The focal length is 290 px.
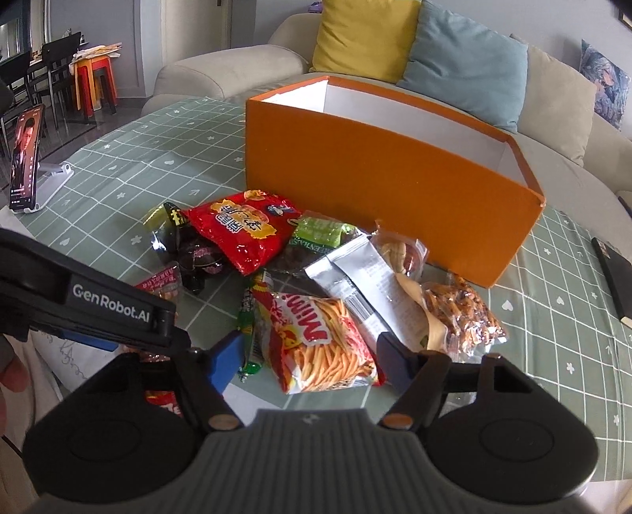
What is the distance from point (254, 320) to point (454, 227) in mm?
188

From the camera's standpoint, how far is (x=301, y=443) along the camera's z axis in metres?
0.050

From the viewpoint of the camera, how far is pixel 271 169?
0.950ft

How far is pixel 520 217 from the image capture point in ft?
0.676

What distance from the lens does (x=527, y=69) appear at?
2.195 ft

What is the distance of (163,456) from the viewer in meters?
0.042

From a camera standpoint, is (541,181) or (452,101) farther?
(452,101)

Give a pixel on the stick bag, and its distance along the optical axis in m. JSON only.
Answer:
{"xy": [320, 340], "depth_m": 0.157}

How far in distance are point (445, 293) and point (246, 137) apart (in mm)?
239

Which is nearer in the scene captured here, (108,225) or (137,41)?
(108,225)

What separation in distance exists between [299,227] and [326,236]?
1.00 inches

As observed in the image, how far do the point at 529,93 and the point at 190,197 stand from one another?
1.125 metres

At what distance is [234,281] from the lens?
0.249 m

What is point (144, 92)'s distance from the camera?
5.773ft

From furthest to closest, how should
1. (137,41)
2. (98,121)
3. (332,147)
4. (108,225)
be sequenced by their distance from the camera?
(98,121), (137,41), (108,225), (332,147)

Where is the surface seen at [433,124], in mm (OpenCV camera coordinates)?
(177, -206, 371)

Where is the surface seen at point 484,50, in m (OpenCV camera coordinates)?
(0.592, -0.740, 0.675)

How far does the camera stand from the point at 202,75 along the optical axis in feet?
2.252
